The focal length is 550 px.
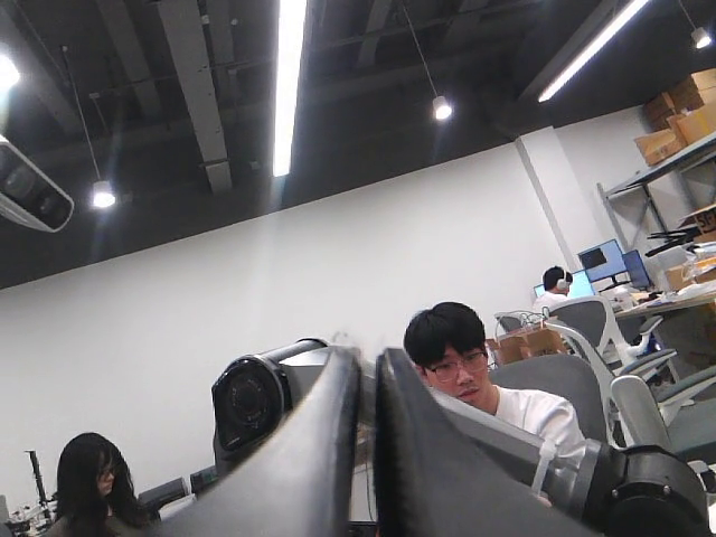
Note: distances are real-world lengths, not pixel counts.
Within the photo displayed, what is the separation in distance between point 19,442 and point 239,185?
8.056 ft

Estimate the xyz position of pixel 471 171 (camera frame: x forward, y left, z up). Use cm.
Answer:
(512.4, -100.8, 67.2)

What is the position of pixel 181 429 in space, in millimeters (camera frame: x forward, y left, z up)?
(3985, 1330, -1353)

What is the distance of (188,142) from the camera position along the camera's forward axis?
4540 mm

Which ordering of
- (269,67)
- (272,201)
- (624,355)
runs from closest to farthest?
(624,355) → (269,67) → (272,201)

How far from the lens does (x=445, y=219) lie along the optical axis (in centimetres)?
492.8

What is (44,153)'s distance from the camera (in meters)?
3.948

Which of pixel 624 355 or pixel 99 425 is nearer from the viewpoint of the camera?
pixel 624 355

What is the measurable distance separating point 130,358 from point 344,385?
4433 mm

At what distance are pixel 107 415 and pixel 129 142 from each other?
204.3 centimetres

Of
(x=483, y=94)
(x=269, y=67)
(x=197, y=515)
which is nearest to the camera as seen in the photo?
(x=197, y=515)

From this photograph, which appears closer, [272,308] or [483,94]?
[272,308]

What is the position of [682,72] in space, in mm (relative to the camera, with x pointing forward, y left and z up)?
(5373, -3120, 1675)

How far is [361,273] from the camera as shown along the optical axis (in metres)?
4.673

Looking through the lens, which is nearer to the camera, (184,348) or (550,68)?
(184,348)

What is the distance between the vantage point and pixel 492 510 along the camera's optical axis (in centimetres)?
6.4

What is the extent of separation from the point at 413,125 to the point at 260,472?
16.968 feet

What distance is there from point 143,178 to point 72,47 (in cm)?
135.3

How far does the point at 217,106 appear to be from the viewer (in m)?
3.930

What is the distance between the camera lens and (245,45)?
11.688 feet

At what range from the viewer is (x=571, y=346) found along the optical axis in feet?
7.261

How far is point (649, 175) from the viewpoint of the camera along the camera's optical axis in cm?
487.5

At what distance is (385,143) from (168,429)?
2976 millimetres
